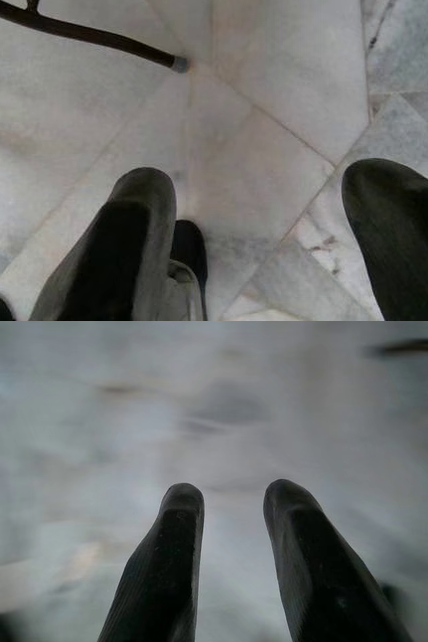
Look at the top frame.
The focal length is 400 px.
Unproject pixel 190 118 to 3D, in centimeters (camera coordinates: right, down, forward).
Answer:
(-3.9, -6.9, 65.4)

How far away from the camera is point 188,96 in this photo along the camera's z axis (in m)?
0.66

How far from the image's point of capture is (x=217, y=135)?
65.2cm

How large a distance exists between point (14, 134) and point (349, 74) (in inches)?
22.18

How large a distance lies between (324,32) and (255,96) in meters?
0.16

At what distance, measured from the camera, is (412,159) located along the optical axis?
66.0 centimetres

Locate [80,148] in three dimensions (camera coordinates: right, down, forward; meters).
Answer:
(-0.219, -0.019, 0.647)

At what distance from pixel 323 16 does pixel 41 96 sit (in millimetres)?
490

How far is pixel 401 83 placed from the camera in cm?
67.2

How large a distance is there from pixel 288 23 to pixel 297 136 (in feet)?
0.63

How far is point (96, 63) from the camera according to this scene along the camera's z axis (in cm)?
66.0

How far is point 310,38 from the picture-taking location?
67.3 centimetres

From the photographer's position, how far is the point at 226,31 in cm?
67.0

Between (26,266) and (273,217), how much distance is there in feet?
1.33

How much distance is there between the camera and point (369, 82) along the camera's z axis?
2.198ft

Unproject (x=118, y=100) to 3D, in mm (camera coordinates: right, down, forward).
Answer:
(-156, -97, 654)

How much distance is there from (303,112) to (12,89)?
1.587 ft

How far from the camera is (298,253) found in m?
0.64
